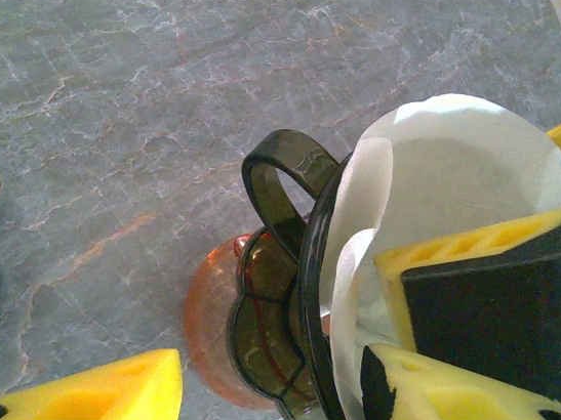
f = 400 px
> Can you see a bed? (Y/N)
N
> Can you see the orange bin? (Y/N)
N
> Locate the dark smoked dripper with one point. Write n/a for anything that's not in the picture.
<276, 330>
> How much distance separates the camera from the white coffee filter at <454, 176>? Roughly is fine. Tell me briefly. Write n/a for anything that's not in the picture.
It's about 5 inches away.
